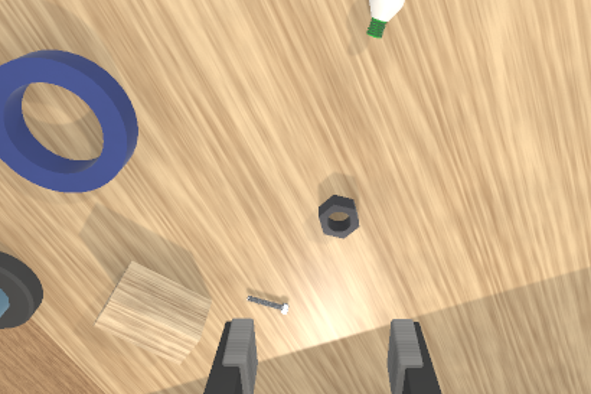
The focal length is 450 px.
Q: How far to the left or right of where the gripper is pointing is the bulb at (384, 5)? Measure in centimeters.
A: 4.1 centimeters to the right
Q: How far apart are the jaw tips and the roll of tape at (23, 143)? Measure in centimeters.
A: About 34.3 centimeters
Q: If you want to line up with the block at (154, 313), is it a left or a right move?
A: Left
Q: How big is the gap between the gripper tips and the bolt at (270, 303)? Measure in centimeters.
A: About 33.7 centimeters
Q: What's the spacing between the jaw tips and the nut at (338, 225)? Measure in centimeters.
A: About 27.5 centimeters
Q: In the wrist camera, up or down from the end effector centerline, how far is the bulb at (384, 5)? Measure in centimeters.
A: 5.9 centimeters up
